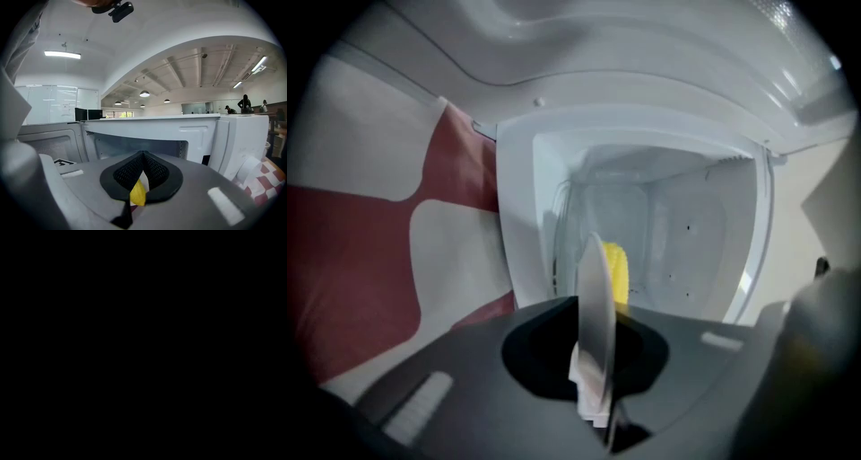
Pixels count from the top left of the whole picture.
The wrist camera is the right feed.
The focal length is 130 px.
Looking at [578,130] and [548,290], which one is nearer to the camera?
[578,130]

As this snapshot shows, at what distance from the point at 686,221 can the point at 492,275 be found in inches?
10.65

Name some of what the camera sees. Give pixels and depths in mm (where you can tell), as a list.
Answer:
- corn (619,274)
- plate (596,296): 85 mm

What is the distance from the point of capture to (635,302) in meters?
0.290

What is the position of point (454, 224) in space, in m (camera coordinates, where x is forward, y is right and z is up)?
(0.063, -0.070, 0.003)

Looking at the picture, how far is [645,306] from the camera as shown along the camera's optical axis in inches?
10.67

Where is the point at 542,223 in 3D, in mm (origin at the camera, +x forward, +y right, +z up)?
(87, -22, 4)

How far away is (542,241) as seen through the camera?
88 mm

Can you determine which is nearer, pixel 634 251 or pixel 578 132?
pixel 578 132

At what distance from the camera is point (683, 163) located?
5.23 inches

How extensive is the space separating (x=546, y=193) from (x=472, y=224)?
5.5 centimetres

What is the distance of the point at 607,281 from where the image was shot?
8.3 centimetres

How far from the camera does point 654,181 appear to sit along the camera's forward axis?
0.862 ft

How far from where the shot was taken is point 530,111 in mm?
51

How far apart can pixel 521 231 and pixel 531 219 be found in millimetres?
11

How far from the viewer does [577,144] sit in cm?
8.2

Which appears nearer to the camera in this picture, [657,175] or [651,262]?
[657,175]
